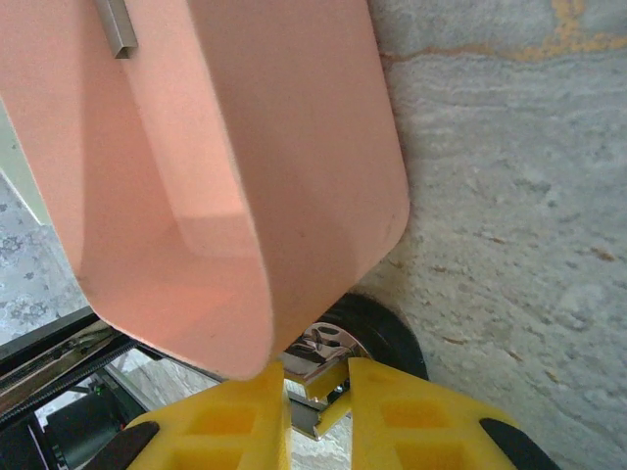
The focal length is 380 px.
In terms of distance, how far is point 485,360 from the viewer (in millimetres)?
80

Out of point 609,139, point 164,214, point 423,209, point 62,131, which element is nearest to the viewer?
point 609,139

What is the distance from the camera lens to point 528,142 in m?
0.062

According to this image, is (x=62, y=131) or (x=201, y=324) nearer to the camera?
(x=201, y=324)

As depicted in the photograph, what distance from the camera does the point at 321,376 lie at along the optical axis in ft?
0.296

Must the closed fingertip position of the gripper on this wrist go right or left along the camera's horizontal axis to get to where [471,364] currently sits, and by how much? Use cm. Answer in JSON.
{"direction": "right", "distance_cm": 3.3}

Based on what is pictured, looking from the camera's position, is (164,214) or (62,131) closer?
(62,131)

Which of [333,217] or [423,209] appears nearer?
[333,217]

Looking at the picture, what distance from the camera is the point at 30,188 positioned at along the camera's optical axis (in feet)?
0.761

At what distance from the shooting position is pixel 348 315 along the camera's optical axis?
9.3 centimetres

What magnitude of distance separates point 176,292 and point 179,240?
0.041 metres

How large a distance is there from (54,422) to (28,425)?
0.020 m

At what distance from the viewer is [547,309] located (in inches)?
2.66

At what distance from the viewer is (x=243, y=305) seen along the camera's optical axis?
0.096m

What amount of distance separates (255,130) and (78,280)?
128 mm

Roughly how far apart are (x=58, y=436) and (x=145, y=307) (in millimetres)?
365

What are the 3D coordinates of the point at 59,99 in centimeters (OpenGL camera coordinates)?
(-9.3, 5.0, -13.8)

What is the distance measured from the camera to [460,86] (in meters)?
0.066

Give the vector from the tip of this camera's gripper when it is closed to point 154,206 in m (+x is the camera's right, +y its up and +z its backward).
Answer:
(-0.067, 0.048, -0.064)

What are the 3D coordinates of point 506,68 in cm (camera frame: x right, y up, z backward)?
(3.1, 2.7, -6.0)

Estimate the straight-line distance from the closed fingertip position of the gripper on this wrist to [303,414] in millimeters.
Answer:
13

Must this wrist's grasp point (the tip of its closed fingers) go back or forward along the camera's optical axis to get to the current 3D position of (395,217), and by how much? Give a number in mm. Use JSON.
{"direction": "back", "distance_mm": 20}

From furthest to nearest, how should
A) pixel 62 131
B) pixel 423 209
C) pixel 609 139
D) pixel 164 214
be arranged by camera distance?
pixel 164 214 → pixel 62 131 → pixel 423 209 → pixel 609 139

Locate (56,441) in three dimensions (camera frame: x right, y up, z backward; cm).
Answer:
(-25.3, -20.1, -37.1)

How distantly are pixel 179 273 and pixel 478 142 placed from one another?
118mm

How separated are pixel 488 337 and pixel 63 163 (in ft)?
0.490

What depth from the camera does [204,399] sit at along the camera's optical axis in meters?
0.072
